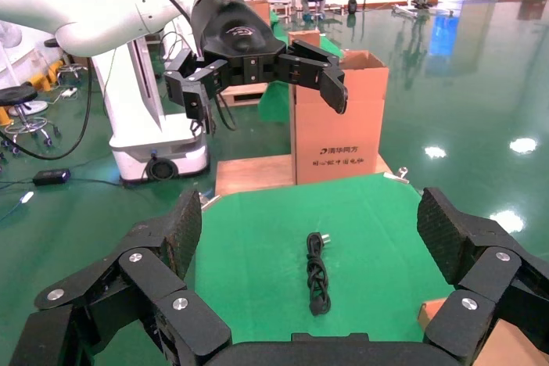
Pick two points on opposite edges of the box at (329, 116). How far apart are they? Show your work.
Real size ≈ 39.9 cm
Edge pixels: (294, 116), (382, 118)
Size in the image = √((382 - 294)² + (118 - 116)²) = 88 px
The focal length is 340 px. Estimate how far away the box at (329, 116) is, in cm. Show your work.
Distance = focal length × real size / size in the image = 340 × 39.9 / 88 = 154.2 cm
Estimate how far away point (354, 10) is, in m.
5.443
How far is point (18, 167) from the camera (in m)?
2.565
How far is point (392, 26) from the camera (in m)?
4.821
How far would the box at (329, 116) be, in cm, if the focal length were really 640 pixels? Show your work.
Distance = focal length × real size / size in the image = 640 × 39.9 / 88 = 290.2 cm
